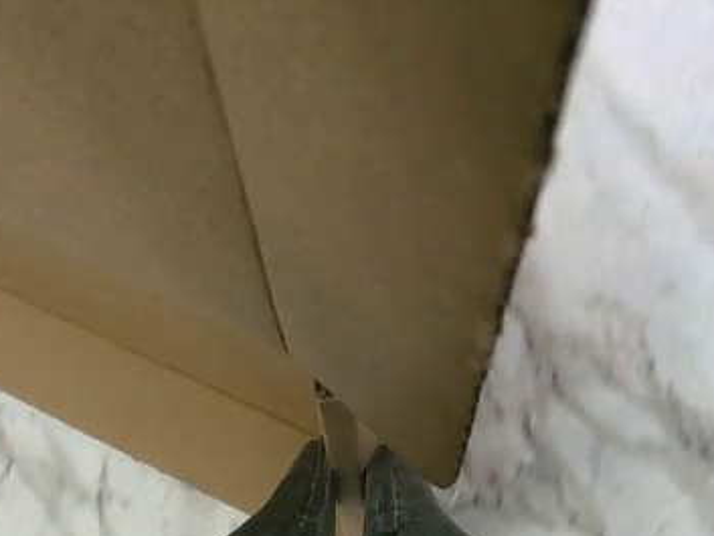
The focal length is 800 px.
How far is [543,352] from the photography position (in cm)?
24.9

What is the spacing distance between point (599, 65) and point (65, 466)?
0.750ft

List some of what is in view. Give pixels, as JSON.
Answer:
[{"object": "cardboard", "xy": [148, 112]}]

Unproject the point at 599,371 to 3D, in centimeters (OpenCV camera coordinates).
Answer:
(7.6, 3.2, 24.4)

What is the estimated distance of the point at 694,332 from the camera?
9.39 inches

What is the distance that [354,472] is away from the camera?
125 mm

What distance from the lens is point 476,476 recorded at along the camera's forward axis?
251 millimetres

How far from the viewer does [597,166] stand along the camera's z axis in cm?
25.0

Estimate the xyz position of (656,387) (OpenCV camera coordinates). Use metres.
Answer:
(0.093, 0.037, 0.240)

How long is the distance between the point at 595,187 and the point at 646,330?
0.047 m

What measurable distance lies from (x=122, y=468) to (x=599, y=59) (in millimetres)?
211

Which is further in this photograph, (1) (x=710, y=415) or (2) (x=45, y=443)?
(2) (x=45, y=443)

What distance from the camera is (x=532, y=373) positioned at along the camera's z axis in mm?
249

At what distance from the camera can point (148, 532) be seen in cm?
27.7

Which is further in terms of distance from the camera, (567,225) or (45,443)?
(45,443)

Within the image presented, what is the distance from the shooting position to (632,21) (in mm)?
251

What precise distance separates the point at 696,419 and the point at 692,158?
0.080 meters
